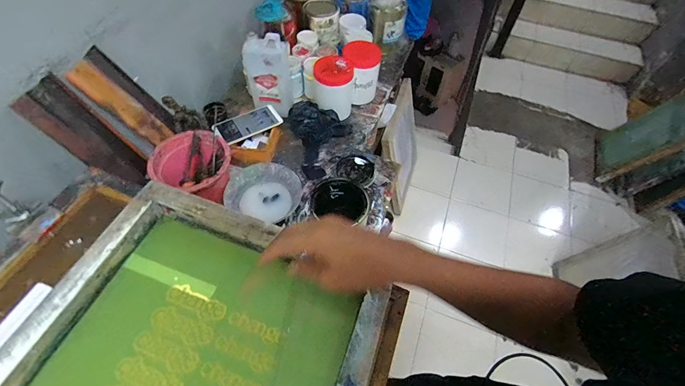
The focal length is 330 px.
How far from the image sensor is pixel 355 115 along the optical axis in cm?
91.8

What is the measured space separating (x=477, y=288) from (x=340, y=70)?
626 mm

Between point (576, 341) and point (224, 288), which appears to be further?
point (224, 288)

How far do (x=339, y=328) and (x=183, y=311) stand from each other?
220mm

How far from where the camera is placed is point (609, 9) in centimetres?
209.0

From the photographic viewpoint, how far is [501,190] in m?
1.757

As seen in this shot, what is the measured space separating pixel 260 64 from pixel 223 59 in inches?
13.39

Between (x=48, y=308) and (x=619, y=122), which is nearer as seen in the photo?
(x=48, y=308)

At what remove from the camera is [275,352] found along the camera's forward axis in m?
0.434

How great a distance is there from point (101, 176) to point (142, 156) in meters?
0.140

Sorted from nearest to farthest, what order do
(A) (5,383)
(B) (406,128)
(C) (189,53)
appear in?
(A) (5,383), (C) (189,53), (B) (406,128)

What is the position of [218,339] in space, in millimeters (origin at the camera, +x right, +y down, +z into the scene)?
(-167, 198, 441)

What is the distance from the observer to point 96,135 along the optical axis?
622 mm

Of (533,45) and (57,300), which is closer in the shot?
(57,300)

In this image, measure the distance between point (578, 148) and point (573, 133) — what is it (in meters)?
0.134

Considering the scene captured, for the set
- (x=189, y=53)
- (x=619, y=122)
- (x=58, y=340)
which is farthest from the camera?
(x=619, y=122)

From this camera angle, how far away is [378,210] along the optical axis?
743mm

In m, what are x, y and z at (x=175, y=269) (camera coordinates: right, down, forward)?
(-0.250, 0.114, 0.490)

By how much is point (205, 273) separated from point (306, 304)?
16.3cm

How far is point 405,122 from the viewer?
1481mm

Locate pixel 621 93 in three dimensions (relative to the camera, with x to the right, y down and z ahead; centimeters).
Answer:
(175.7, -62.9, 205.5)

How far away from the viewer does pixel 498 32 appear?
235.0 centimetres

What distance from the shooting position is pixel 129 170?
0.667 metres
